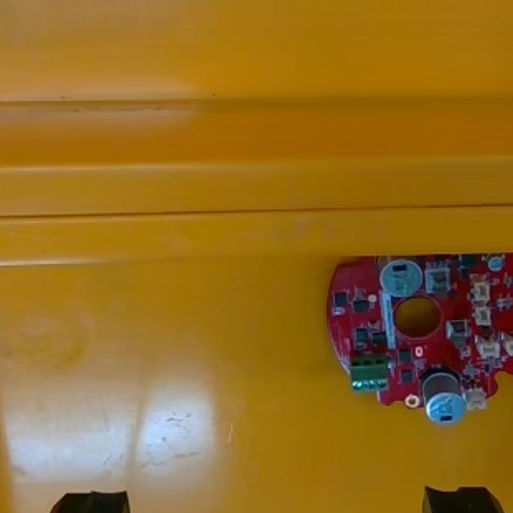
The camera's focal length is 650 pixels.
[request] depth from camera for the small green connector block
(Unit: centimeters)
[reply] 26.8 centimeters
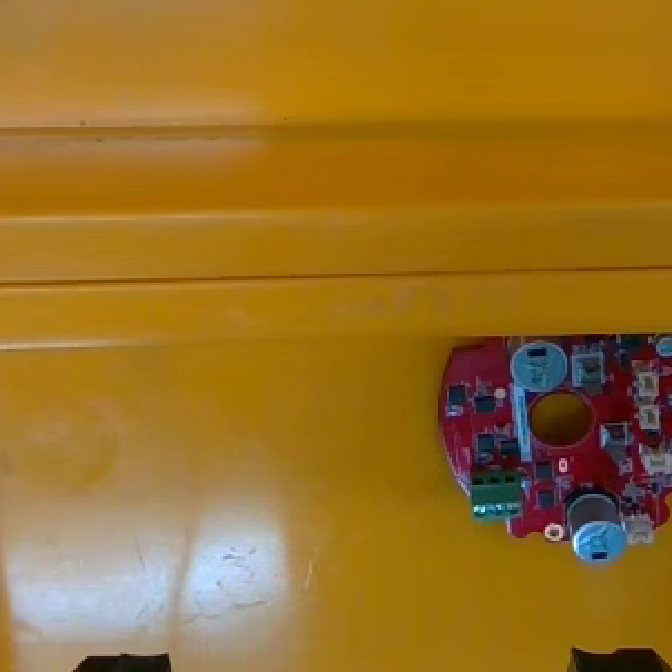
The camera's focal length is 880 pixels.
[request] depth from camera for the small green connector block
(Unit: centimeters)
[reply] 26.8 centimeters
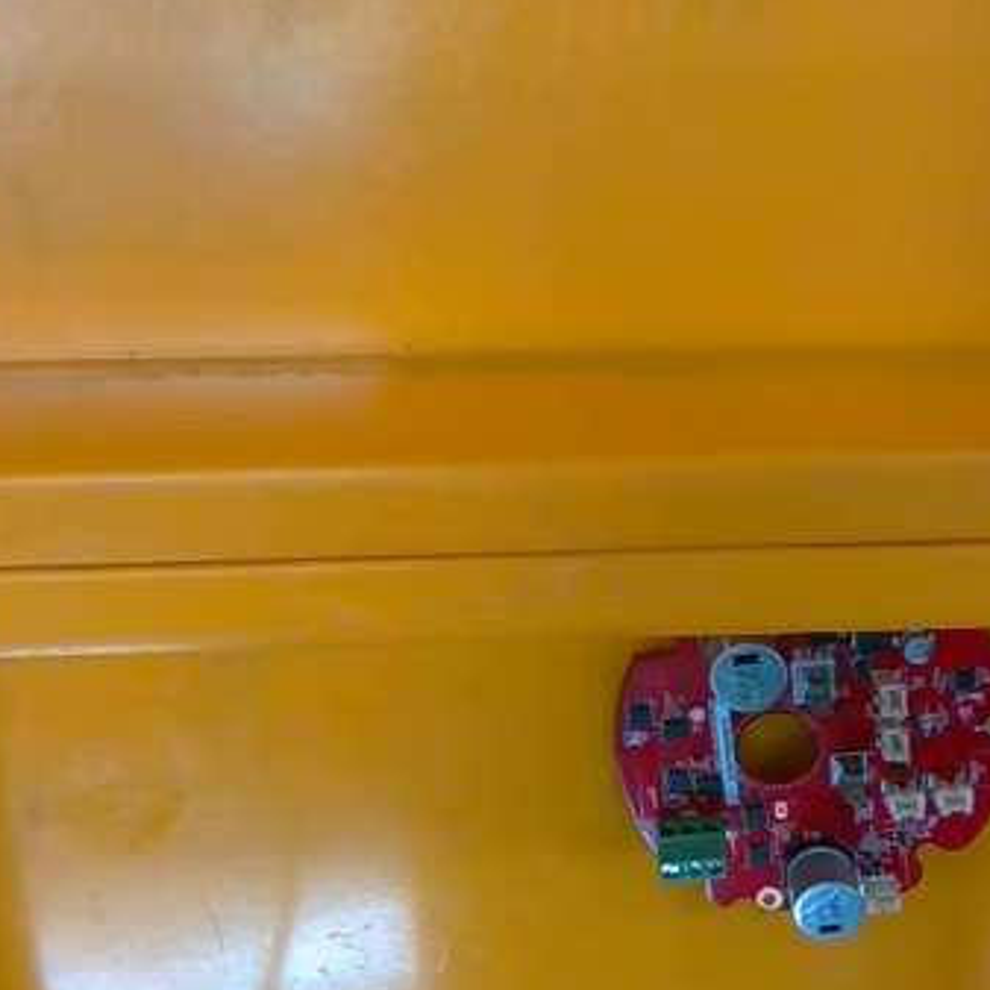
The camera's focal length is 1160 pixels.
[request] depth from camera for the green connector
(Unit: centimeters)
[reply] 26.7 centimeters
